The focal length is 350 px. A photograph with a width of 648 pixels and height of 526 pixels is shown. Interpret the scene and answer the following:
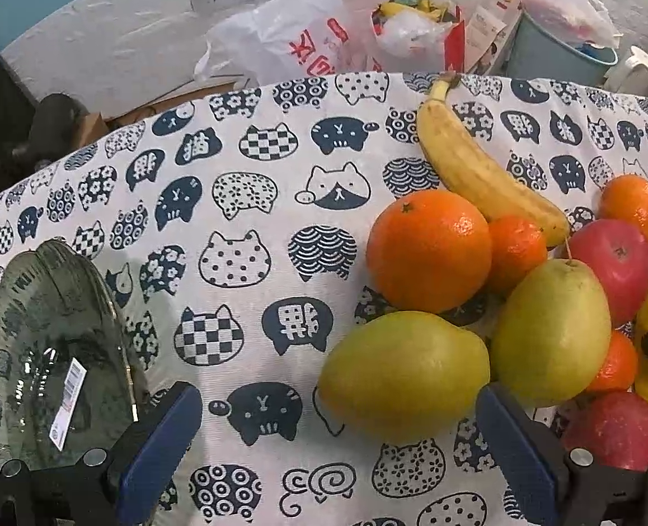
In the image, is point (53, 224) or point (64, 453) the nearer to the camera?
point (64, 453)

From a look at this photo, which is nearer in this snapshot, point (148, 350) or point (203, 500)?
point (203, 500)

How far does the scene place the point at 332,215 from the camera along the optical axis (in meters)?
0.21

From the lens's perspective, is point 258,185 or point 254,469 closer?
point 254,469

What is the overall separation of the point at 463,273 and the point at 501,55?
2.312 ft

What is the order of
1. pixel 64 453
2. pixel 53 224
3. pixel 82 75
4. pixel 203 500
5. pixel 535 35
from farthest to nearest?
pixel 82 75
pixel 535 35
pixel 53 224
pixel 64 453
pixel 203 500

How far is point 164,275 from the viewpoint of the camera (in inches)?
7.69

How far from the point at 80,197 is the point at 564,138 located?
1.361 ft

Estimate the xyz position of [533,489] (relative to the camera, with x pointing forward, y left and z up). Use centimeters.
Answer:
(6.1, -5.3, -5.7)

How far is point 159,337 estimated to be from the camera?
0.18 m

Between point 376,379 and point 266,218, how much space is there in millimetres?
121

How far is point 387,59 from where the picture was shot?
1.717 ft

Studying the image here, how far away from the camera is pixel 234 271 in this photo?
0.19m

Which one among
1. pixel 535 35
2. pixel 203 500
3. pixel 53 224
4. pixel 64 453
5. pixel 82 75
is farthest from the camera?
pixel 82 75

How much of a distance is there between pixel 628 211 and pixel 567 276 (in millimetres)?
115

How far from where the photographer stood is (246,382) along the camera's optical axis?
170 millimetres

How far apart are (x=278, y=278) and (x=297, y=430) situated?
0.09m

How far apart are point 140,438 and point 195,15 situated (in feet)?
2.58

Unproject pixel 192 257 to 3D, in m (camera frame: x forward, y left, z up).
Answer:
(0.195, 0.078, 0.004)

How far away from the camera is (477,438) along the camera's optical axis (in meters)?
0.17

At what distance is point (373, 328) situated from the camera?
0.15 metres

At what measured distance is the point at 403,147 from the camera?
0.23 m

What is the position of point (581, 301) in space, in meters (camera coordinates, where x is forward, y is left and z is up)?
(0.125, -0.119, -0.015)
